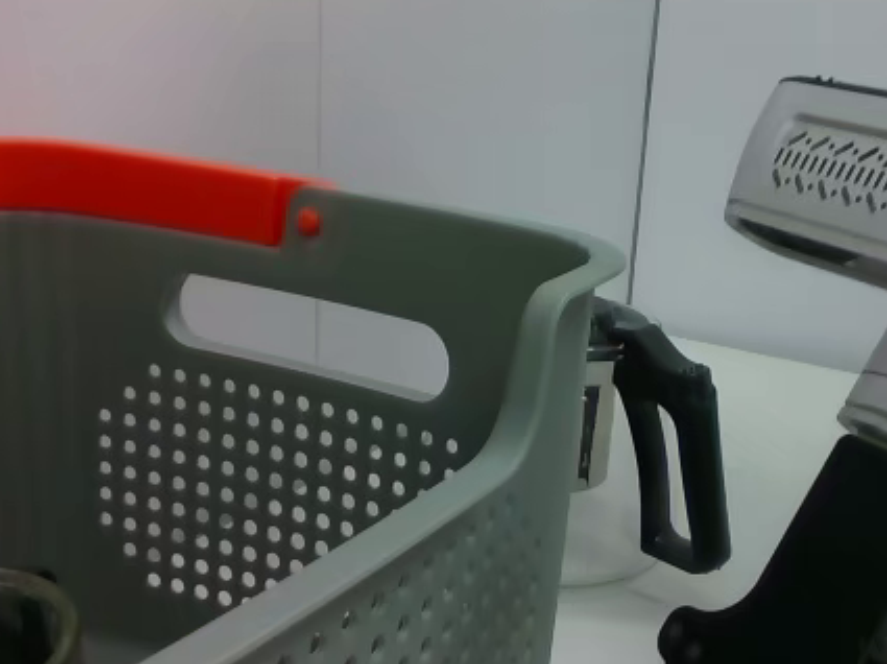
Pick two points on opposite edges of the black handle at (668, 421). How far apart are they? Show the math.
Actual size ≈ 11.0 cm
Edge pixels: (648, 323), (699, 572)
Size in pixels = √((699 − 648)² + (572 − 323)²) = 254 px
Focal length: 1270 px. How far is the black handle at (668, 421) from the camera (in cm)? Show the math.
Distance = focal length × actual size / size in pixels = 1270 × 11.0 / 254 = 55.0 cm
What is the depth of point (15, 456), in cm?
46.2
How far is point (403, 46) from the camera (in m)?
0.677
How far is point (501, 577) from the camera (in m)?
0.323
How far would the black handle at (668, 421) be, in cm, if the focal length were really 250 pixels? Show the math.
Distance = focal length × actual size / size in pixels = 250 × 11.0 / 254 = 10.8 cm
